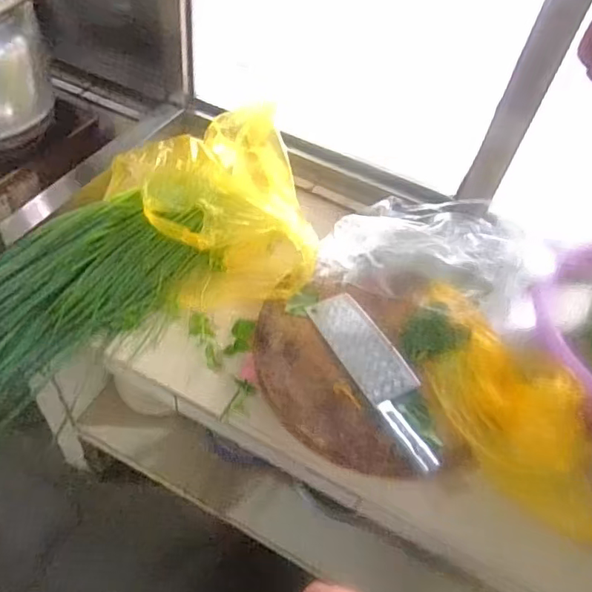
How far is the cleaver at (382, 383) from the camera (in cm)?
77.7
